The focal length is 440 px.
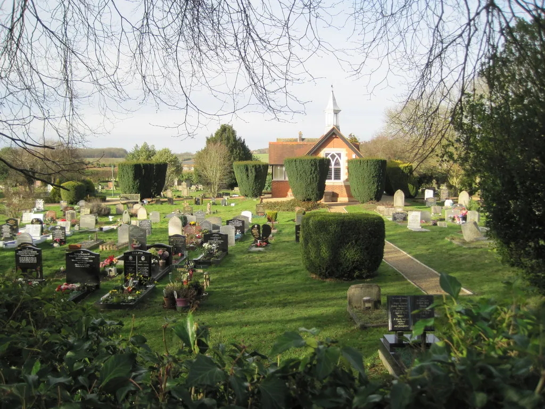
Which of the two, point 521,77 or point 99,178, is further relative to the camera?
point 99,178

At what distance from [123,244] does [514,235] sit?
14.8 metres

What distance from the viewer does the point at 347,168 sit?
3672cm

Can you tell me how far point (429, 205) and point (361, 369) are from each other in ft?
106

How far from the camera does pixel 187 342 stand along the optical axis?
2.08 meters

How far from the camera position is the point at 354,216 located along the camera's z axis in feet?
41.0

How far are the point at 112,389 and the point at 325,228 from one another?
10.5m

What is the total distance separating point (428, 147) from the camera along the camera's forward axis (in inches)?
207

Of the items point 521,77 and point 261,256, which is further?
point 261,256

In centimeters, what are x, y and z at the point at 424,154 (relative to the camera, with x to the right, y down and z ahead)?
(178, -58, 517)

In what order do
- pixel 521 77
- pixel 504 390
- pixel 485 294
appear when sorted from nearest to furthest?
1. pixel 504 390
2. pixel 521 77
3. pixel 485 294

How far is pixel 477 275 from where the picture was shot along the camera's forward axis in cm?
1258

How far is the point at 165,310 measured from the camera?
33.3ft

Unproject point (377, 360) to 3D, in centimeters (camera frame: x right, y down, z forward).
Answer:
(167, 249, 703)

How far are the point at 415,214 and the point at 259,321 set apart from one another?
14.9 meters

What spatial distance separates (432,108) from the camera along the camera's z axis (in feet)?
15.0

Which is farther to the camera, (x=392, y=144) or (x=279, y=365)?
(x=392, y=144)

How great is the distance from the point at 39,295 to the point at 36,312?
0.14 meters

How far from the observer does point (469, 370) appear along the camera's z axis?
5.13ft

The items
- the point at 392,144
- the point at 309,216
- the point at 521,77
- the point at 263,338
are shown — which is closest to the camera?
the point at 521,77

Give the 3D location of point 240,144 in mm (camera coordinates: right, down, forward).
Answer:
(-4059, -7743, 56594)

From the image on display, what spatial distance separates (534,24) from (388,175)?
35214 mm

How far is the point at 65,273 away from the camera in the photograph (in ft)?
44.3
